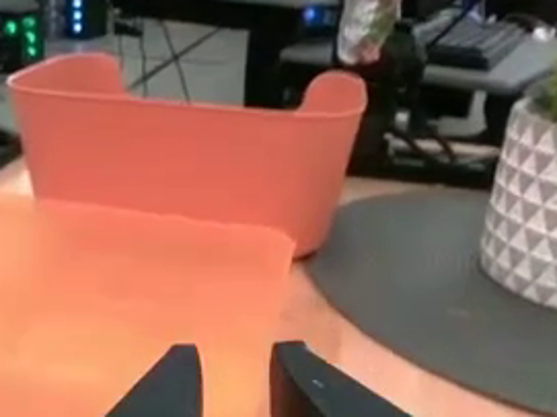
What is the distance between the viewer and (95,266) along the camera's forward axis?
432mm

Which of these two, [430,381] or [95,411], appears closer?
[95,411]

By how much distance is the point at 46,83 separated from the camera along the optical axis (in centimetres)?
56.6

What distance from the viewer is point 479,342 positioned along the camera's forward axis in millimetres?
442

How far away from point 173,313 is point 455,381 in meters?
0.174

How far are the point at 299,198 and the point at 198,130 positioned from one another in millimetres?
87

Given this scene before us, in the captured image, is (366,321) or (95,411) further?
(366,321)

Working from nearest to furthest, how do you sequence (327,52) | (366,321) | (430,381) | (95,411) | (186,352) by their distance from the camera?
(186,352) < (95,411) < (430,381) < (366,321) < (327,52)

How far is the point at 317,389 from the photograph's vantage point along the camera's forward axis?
0.087 m

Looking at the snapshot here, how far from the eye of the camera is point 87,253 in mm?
430

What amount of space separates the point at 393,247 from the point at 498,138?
38.2cm

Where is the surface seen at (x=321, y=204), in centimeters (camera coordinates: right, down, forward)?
(3.0, -0.2, 50.6)

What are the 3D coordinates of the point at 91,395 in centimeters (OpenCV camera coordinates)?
(-7.0, 7.0, 23.9)

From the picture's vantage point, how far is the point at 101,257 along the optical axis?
430mm

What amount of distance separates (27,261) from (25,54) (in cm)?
478.9

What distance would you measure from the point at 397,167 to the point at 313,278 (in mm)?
269

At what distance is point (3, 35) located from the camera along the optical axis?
465.0cm

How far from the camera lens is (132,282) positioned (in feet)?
1.420

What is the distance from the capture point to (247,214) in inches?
19.44

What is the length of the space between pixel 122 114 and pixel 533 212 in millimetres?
292

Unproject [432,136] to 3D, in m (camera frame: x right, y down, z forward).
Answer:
(0.162, -0.076, 0.760)

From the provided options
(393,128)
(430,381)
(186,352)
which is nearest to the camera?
(186,352)

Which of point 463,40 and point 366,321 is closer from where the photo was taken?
point 366,321
